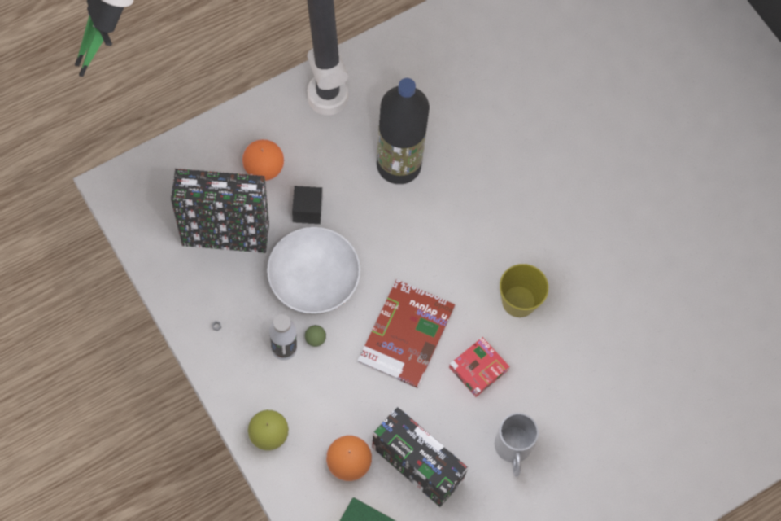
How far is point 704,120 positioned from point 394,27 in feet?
2.109

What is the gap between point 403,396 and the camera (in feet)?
8.576

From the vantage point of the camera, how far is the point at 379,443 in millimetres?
2507

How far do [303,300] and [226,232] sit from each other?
0.628 ft

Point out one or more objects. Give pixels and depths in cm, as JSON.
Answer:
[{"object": "box", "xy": [479, 366], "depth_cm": 261.3}]

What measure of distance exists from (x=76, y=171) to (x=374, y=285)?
1092 mm

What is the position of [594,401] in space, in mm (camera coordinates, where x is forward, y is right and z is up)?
(2624, 371, -257)

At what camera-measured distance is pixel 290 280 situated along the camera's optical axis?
105.66 inches

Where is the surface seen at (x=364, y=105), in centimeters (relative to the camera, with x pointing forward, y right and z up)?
(283.4, -5.2, 30.4)

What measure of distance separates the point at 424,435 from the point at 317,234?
449mm

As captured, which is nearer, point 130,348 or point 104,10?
point 104,10

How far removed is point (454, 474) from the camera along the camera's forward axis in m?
2.459

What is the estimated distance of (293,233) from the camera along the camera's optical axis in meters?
2.667

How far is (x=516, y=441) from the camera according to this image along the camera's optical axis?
8.485 ft

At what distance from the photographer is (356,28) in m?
3.646

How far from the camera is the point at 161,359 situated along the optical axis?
3.297 metres

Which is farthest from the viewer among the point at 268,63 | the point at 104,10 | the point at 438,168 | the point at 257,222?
the point at 268,63

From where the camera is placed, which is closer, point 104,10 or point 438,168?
point 104,10
